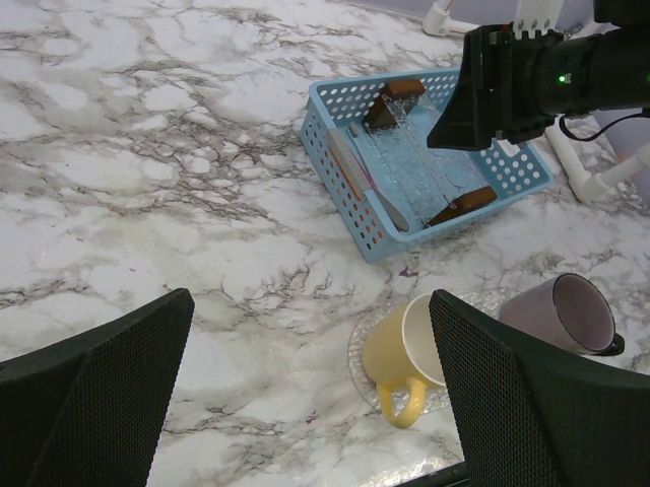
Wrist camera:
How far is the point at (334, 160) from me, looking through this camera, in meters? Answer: I'd estimate 0.438 m.
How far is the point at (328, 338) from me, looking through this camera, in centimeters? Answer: About 41.1 cm from the camera.
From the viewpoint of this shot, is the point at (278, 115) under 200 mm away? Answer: No.
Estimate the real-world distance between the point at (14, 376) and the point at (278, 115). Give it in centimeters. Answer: About 48.6 cm apart.
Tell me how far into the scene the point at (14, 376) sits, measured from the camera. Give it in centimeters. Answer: 7.2 cm.
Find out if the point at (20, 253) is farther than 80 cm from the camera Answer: No.
